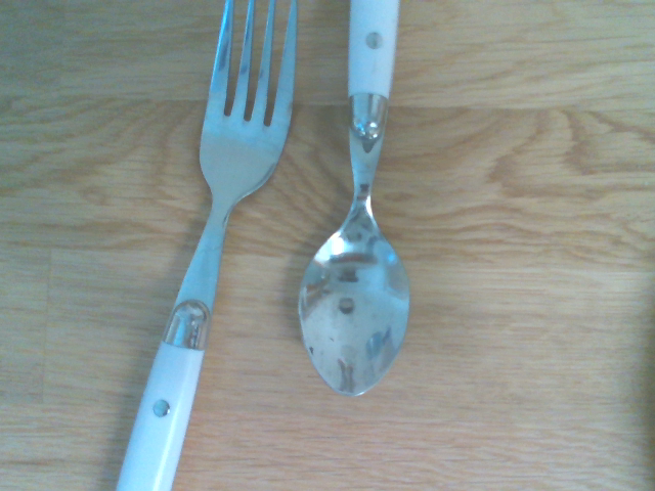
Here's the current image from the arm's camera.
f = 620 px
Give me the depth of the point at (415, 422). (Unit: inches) Maybe 8.3 inches.
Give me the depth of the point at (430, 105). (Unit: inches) Maybe 8.5 inches.
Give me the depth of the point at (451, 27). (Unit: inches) Maybe 8.6 inches.
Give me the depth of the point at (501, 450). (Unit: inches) Maybe 8.3 inches.
